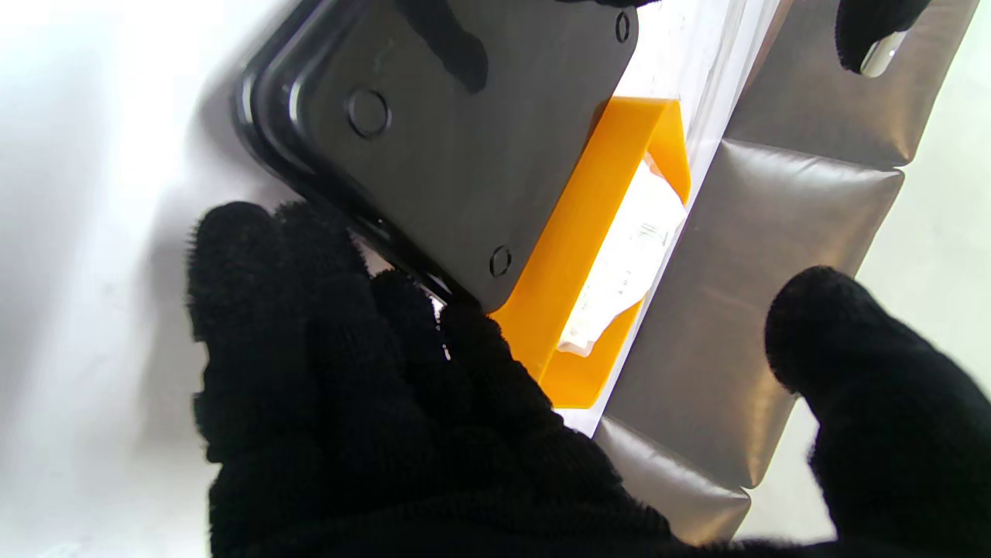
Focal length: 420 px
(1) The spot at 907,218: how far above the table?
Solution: Its height is 8.1 inches.
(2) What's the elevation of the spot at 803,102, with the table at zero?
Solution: It's 2.8 inches up.
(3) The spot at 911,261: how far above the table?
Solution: Its height is 8.7 inches.
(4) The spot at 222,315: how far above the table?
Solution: It's 2.7 inches up.
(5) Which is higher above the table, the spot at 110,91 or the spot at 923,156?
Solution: It's the spot at 923,156.
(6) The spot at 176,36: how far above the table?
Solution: Its height is 0.0 inches.
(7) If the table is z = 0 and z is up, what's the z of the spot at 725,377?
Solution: It's 4.4 inches up.
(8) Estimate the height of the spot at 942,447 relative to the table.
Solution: Its height is 6.1 inches.
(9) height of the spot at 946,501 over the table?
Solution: Its height is 6.2 inches.
